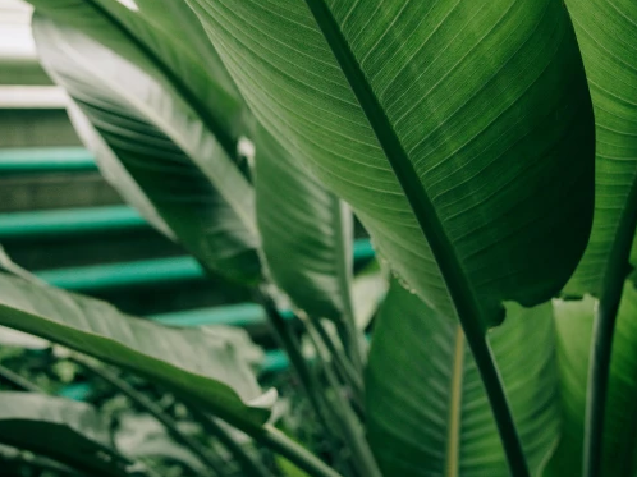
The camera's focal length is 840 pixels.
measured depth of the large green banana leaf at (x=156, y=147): 1.29 metres.
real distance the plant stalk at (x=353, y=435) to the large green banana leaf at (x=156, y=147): 0.59 metres.
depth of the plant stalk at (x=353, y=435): 1.45 metres.
